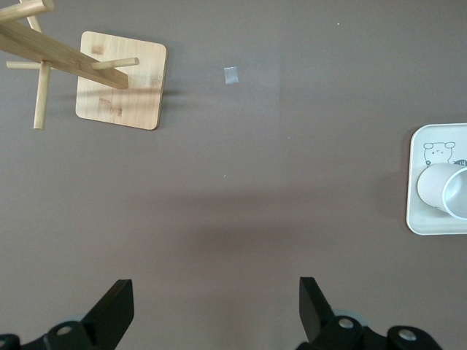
Which way should I jog the tool to line it up with the wooden peg located at column 44, row 74, left or right?
Left.
How far forward, along the gripper's axis, is the wooden peg located at column 44, row 74 from the tips of the jaws?
About 6.7 in.
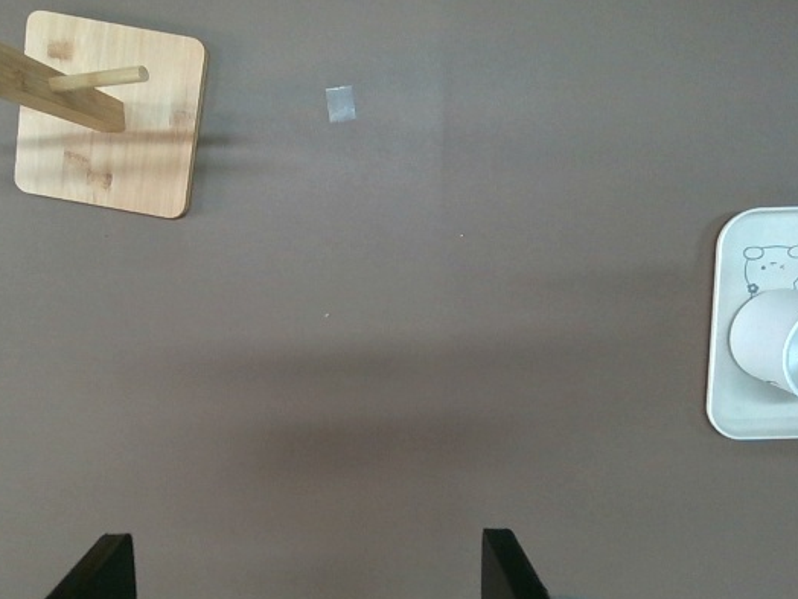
Which way should I jog the tool to line it up with the wooden peg located at column 128, row 75, left or right?
Left.
How far forward, along the gripper's axis, is the wooden peg located at column 128, row 75 from the tips of the jaws?
About 9.3 in.
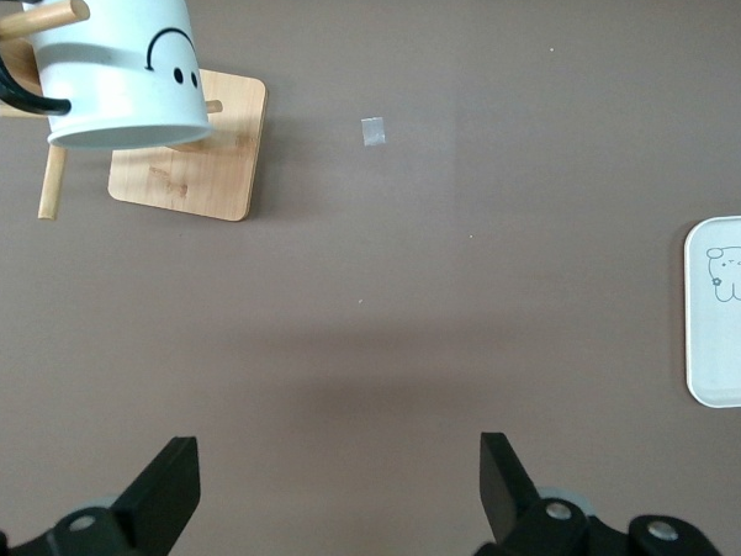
Which way should I jog the tool to line it up with the cup, left or right?
Left.
How far forward, along the gripper's axis, is the black loop handle from the tips of the jaws?
About 3.9 in.
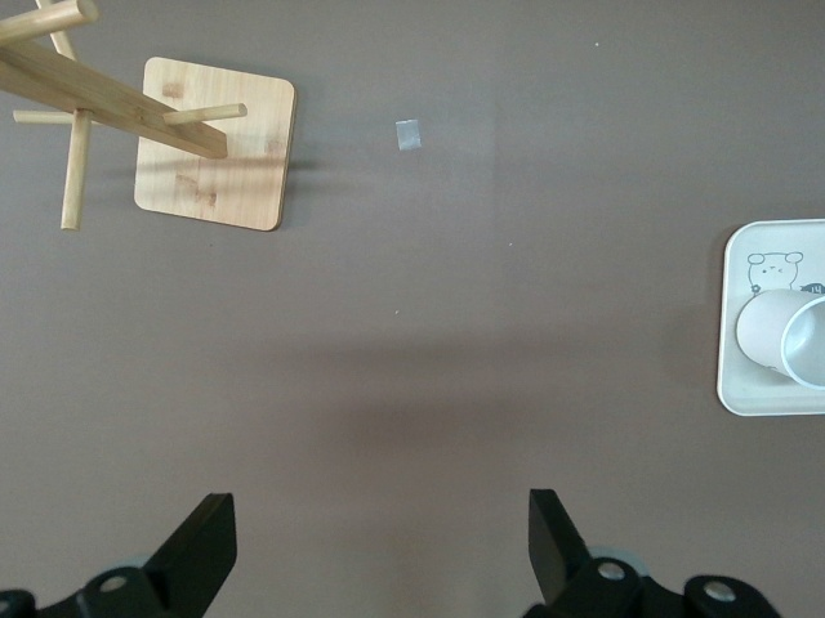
Which way should I jog the tool to line it up with the wooden peg located at column 81, row 128, left or right?
Left.
How far forward, along the gripper's axis, is the wooden peg located at column 81, row 128 from the tips of the jaws?
About 6.8 in.
